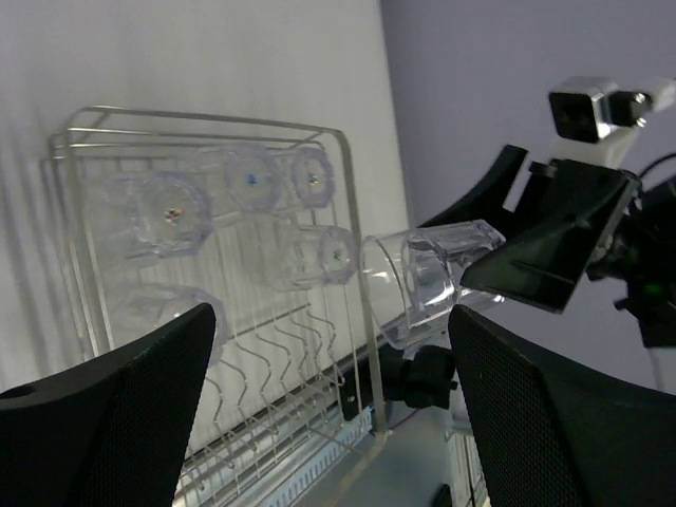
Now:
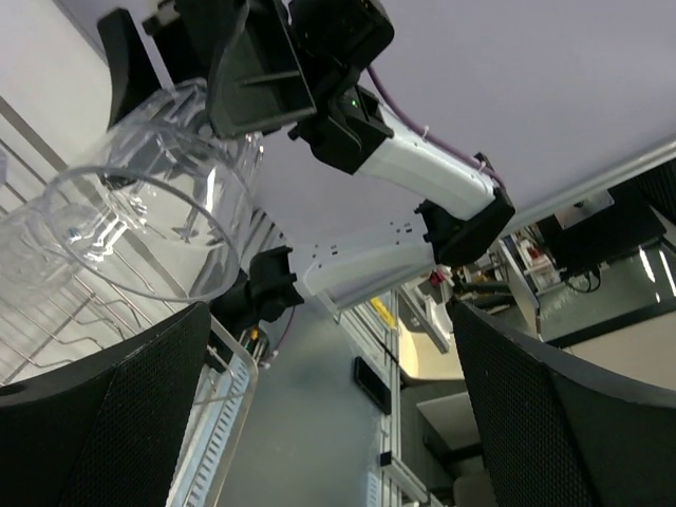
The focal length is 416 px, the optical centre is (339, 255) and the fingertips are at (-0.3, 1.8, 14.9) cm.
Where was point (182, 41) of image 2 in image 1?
[539, 195]
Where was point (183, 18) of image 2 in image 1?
[551, 182]
